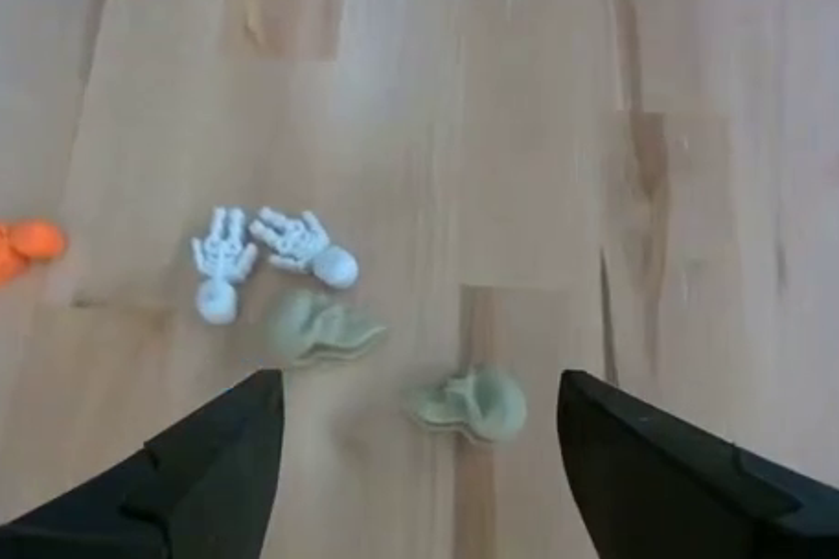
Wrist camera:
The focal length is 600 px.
How far across, left or right, is the tan-grey skull at (x=471, y=405) from the jaws? Roughly is fine. Don't use digits.
right by two centimetres
I need the approach-axis distance from the fingertips to the tan-grey skull at (x=471, y=405). Roughly is fine. Don't use digits.
six centimetres
Does pointing the jaws straight at the tan-grey skull at (x=471, y=405) require an upward or a downward shift in the gripper camera image?
down
